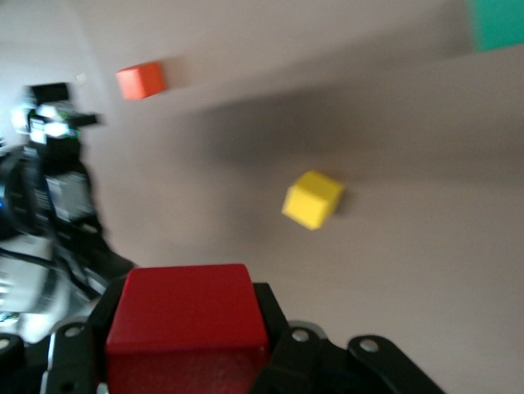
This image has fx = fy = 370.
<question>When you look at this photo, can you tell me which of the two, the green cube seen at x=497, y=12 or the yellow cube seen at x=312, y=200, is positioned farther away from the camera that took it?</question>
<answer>yellow cube</answer>
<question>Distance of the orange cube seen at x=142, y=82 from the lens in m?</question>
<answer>0.598</answer>
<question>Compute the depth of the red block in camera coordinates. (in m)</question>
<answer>0.121</answer>
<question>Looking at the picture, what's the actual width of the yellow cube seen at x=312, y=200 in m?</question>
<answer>0.072</answer>
